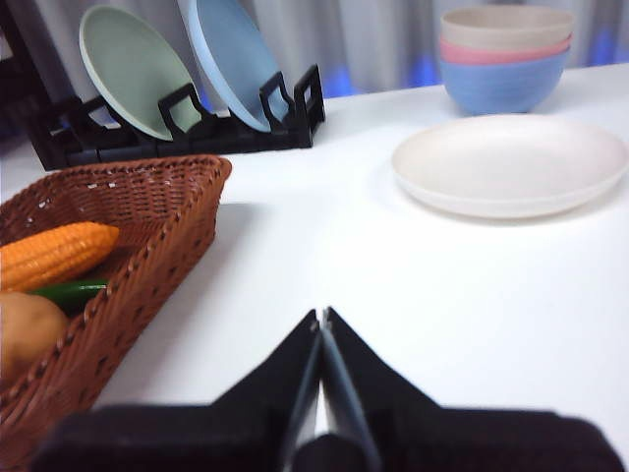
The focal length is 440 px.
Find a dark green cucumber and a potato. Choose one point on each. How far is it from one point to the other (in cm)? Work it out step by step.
Dark green cucumber: pixel (71, 295), depth ≈ 30.7 cm
Potato: pixel (33, 322), depth ≈ 23.9 cm
Gap across the image ≈ 1.9 cm
Depth gap = 30.7 − 23.9 = 6.8 cm
Distance = √(gap across the image² + depth gap²) = √(1.9² + 6.8²) = 7.1 cm
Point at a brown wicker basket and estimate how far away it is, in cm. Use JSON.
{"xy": [160, 201], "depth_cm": 42.3}
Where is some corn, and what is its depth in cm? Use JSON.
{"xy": [57, 255], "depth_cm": 32.6}
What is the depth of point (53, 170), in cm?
65.9
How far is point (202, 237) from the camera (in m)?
0.373
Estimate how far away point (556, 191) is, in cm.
37.9
